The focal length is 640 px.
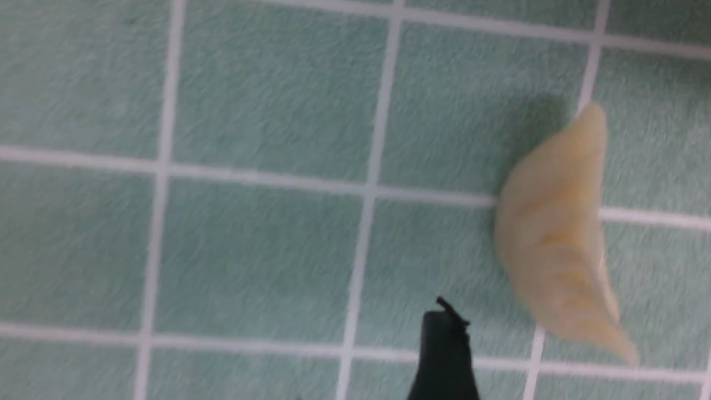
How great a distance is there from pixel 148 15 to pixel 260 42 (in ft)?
0.08

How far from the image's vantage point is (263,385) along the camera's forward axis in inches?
6.09

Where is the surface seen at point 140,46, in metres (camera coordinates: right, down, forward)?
(-0.047, -0.034, 0.140)

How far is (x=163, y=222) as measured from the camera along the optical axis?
146mm

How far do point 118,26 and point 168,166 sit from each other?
1.25 inches

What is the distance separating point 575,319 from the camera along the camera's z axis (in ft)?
0.53

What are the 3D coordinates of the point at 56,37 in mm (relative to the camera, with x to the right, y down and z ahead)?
(-64, -35, 138)

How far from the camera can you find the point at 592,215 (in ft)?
0.51

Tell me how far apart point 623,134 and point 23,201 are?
0.14 m

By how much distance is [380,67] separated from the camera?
0.482 ft

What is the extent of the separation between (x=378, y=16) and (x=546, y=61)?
0.04 metres

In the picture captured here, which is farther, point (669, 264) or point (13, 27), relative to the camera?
point (669, 264)

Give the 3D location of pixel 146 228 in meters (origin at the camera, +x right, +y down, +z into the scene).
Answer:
(-0.048, 0.007, 0.146)

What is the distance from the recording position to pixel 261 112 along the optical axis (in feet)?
0.48

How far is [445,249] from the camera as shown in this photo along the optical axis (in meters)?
0.16

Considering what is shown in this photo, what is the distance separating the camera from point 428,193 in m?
0.15

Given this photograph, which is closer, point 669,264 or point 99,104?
point 99,104

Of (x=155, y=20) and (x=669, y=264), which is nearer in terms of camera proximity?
(x=155, y=20)

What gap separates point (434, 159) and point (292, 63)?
0.131ft

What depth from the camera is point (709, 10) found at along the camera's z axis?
155 millimetres

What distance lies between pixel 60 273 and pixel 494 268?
0.10m
